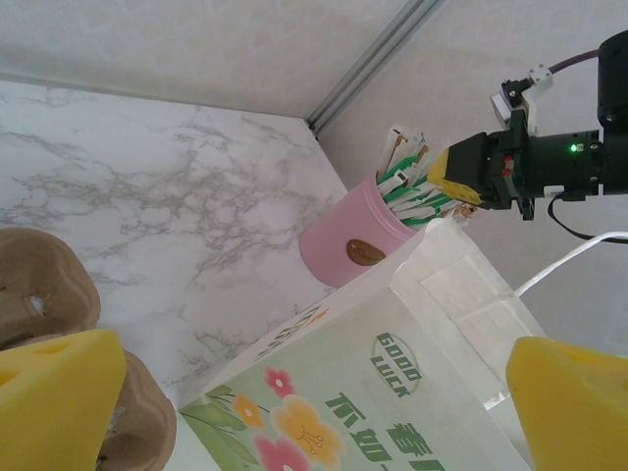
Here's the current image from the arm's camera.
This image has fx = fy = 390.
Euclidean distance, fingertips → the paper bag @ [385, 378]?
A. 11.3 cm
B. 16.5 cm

A

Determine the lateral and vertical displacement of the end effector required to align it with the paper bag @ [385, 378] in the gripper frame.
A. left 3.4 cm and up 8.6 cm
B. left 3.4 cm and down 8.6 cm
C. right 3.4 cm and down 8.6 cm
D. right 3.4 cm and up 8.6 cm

C

